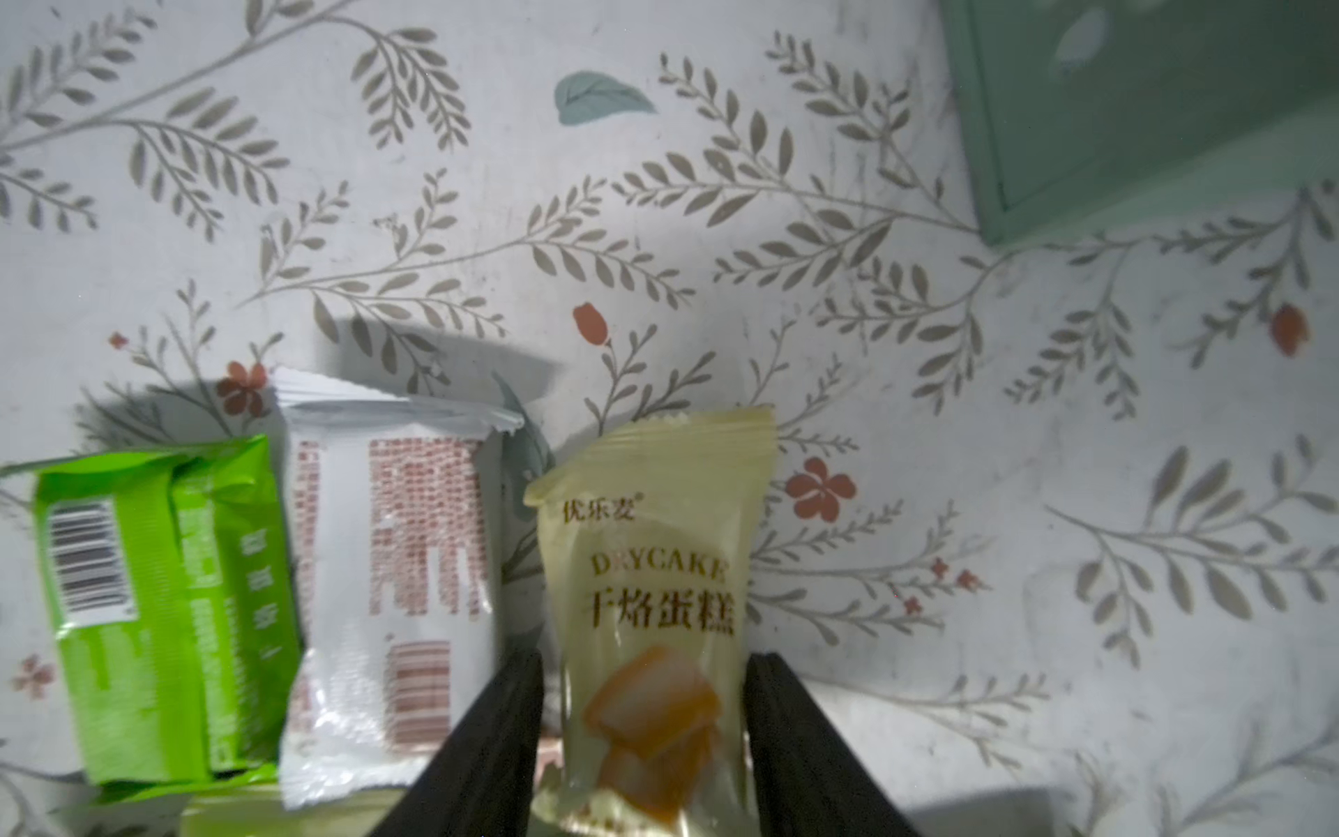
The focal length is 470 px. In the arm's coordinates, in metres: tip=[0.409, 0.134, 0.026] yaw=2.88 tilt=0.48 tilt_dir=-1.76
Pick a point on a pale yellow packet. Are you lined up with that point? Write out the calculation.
Pale yellow packet: pixel (652, 550)
Where the gripper would land: (652, 677)
Offset right in the image ≈ 0.001 m
Offset up in the image ≈ 0.025 m
Image right, in the arm's axes = (cos(yaw), sin(yaw)) = (cos(2.88), sin(2.88)) = (-0.966, 0.259)
Image up, in the arm's axes = (-sin(yaw), cos(yaw)) = (-0.259, -0.966)
Move = offset right × image right + offset up × image up = 0.001 × (-0.966, 0.259) + 0.025 × (-0.259, -0.966) = (-0.007, -0.024) m
Target = tip + move = (0.409, 0.134) + (-0.007, -0.024) = (0.402, 0.110) m
Length of the move = √((-0.007)² + (-0.024)²) = 0.025 m
Lined up (within 0.02 m)? 0.025 ≥ 0.02, so no
